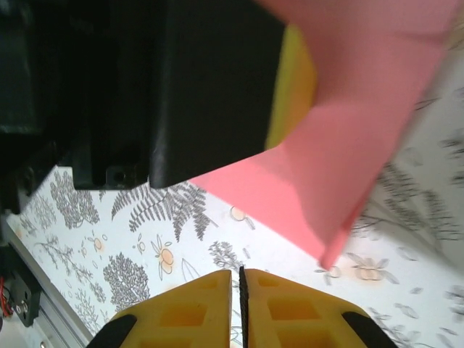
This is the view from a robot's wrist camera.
Q: the 3d offset from hand to the paper at 355,124 in hand frame
(in centimetres)
A: 4.6 centimetres to the right, 4.3 centimetres up, 3.7 centimetres forward.
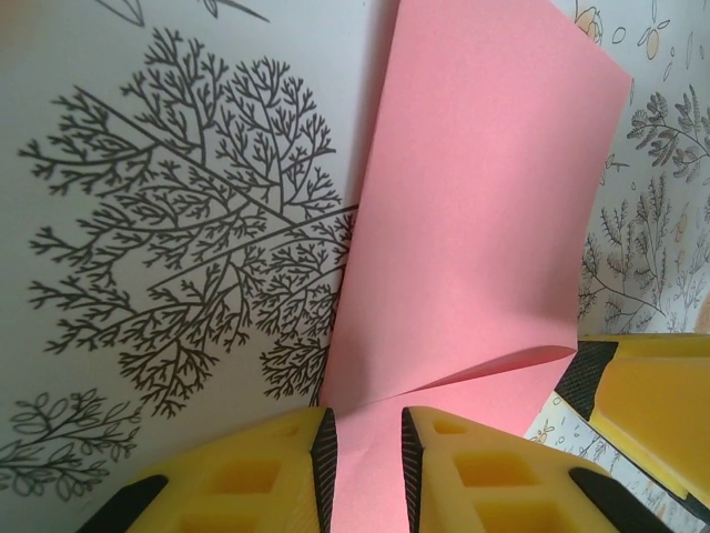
Q: the 3d offset from hand to the sheet at 477,200 in hand frame
(in centimetres)
A: 2.7 centimetres to the right, 4.1 centimetres up, 3.2 centimetres forward.
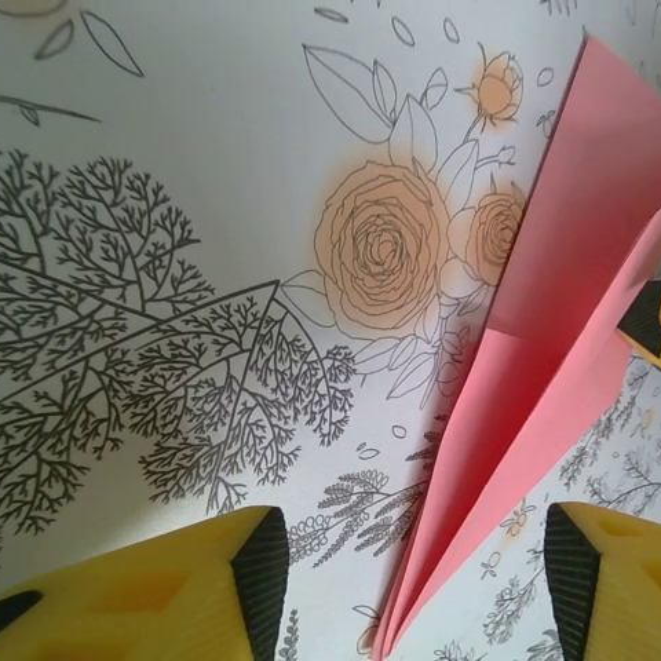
Q: the 3d offset from hand to the printed orange rose at 380,248 in hand frame
(in centimetres)
A: 0.8 centimetres to the left, 3.5 centimetres up, 5.1 centimetres forward.
